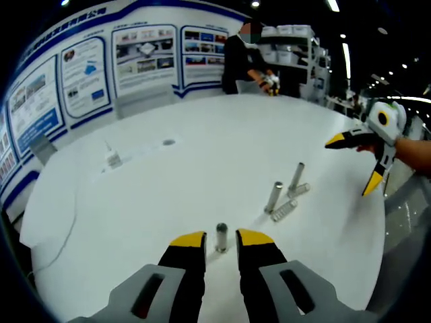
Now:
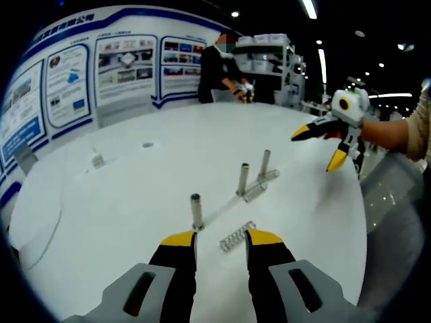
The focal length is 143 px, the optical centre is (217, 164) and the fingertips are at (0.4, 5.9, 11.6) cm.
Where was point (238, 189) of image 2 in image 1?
[266, 206]
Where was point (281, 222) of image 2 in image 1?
[308, 245]
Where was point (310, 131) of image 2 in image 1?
[345, 141]
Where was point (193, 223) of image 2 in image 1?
[216, 245]
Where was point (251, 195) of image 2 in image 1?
[280, 214]
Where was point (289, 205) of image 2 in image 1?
[318, 227]
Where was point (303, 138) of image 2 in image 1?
[337, 147]
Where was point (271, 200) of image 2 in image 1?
[301, 220]
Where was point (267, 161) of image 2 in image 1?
[300, 175]
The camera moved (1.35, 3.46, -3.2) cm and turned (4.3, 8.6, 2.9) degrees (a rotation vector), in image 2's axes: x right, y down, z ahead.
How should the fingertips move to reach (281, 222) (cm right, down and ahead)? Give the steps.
In image 1: (308, 245)
Lens distortion: too large to triangulate
Depth by eye ≈ 18.5 cm
Right of the camera ≈ 9.4 cm
Down from the camera ≈ 8.5 cm
Offset = (right, down, depth) − fingertips = (9.4, 8.5, 18.5) − (0.4, 5.9, 11.6) = (9.0, 2.6, 6.9) cm
Between the fingers? no
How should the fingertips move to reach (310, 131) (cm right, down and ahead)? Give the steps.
In image 1: (345, 141)
Lens distortion: noticeable, but triangulation still works here
Without the rotation = (345, 141) rotated by (-4.3, -8.6, -2.9) degrees = (309, 149)
Disparity in y = 149 − 131 = 18 px
Pixels from centre = 149 − 164 = -15 px
Depth = (focal length × move down − pixels from centre × move ahead) / disparity = (143 × 3.46 − (-15) × (-3.2)) / 18 = (494.78 − 48) / 18 = 446.78 / 18 = 24.8 cm
Right of the camera ≈ 19.4 cm
Down from the camera ≈ -7.0 cm
Offset = (right, down, depth) − fingertips = (19.4, -7.0, 24.8) − (0.4, 5.9, 11.6) = (19.0, -12.9, 13.2) cm
Between the fingers? no
